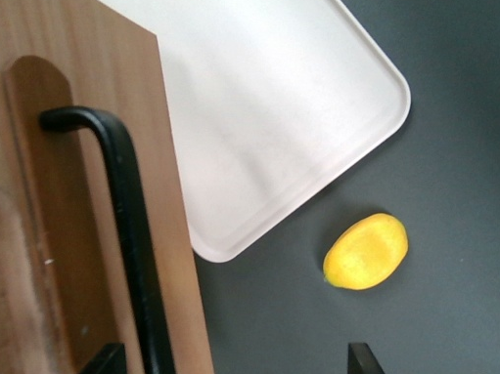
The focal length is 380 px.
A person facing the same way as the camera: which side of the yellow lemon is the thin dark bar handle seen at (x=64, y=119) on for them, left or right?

left

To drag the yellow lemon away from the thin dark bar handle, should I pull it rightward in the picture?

yes

